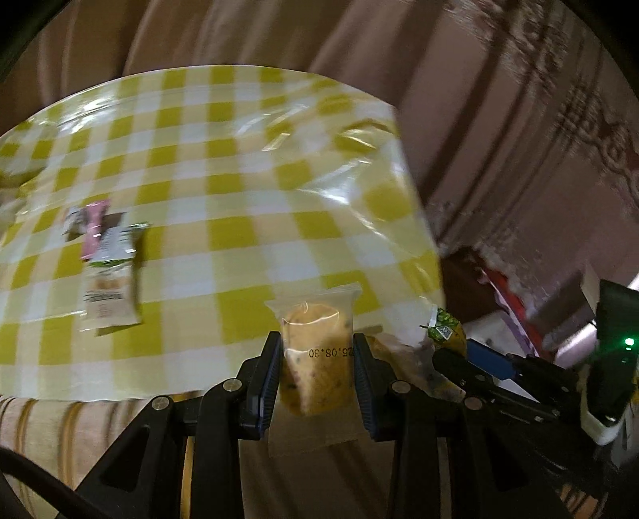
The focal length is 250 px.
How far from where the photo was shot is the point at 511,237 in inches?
45.35

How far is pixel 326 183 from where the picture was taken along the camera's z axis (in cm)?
33.8

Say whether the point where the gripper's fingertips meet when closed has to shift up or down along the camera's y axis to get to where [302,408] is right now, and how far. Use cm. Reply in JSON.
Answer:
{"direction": "down", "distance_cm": 2.0}

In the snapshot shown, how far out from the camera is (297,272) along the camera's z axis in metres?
0.26

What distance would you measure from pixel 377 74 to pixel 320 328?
658mm

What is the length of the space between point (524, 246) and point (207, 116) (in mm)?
1629

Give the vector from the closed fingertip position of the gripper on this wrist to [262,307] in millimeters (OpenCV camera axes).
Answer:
(-49, -4, 93)

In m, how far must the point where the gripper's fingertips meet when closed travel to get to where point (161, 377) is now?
0.14

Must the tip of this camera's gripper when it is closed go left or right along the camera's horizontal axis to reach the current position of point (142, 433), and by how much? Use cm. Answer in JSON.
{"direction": "left", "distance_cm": 5.0}

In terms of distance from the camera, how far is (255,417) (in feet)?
0.21

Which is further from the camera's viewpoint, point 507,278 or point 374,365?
point 507,278

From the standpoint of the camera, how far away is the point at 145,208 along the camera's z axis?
0.862 feet

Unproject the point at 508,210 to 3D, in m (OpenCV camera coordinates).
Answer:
(1.167, -0.386, 1.123)

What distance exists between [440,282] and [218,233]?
10.92 inches

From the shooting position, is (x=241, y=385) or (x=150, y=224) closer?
(x=241, y=385)

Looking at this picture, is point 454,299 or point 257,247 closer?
point 257,247

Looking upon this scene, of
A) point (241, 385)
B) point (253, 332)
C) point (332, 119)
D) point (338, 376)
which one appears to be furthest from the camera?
point (332, 119)

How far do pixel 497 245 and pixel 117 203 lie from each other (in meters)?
1.75

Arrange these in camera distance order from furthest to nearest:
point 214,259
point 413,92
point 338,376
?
1. point 413,92
2. point 214,259
3. point 338,376

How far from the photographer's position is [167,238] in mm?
243

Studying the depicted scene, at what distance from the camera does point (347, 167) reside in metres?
0.33

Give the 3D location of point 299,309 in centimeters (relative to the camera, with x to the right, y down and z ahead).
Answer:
(-0.7, 1.5, 10.2)

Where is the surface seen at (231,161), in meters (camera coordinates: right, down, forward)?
(-0.140, -0.186, 0.358)

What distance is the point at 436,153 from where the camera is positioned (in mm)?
654

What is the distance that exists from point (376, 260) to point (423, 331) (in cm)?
10.3

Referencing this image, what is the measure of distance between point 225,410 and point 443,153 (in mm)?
885

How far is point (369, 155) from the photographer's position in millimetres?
313
